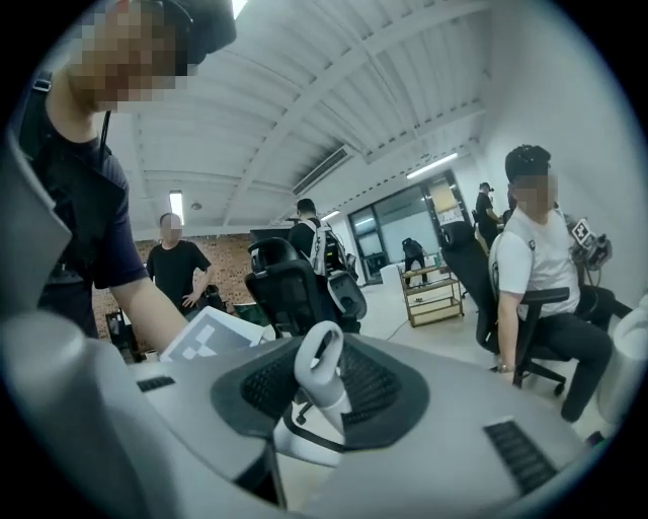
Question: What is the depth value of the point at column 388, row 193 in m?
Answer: 3.98

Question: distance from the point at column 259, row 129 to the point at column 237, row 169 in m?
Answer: 0.87

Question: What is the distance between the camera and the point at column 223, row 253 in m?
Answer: 3.37

